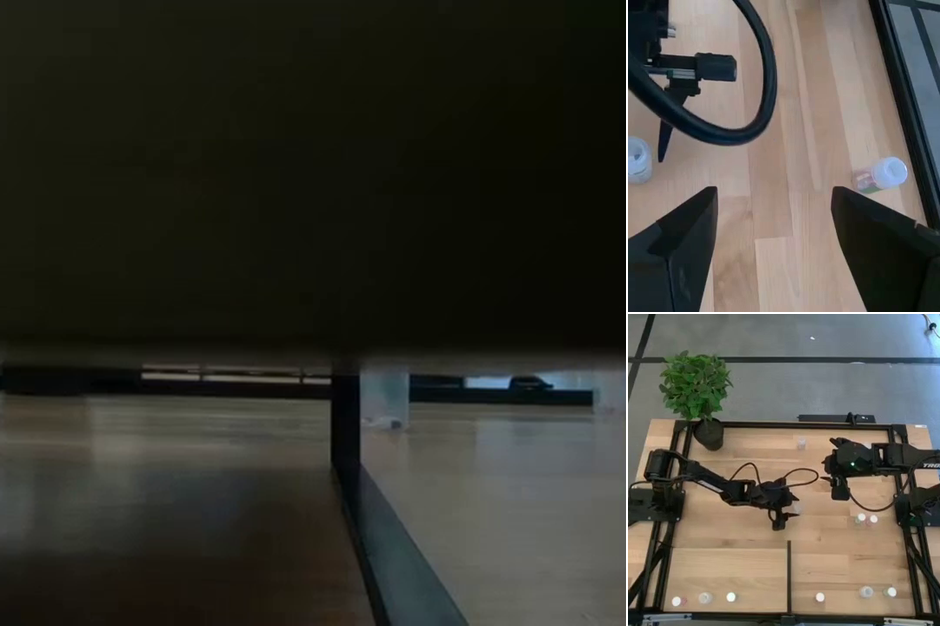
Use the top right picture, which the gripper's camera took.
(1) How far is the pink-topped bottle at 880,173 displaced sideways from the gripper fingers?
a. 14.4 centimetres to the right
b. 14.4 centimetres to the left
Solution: a.
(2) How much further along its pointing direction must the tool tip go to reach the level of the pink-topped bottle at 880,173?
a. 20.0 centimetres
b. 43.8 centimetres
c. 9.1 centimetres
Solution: a.
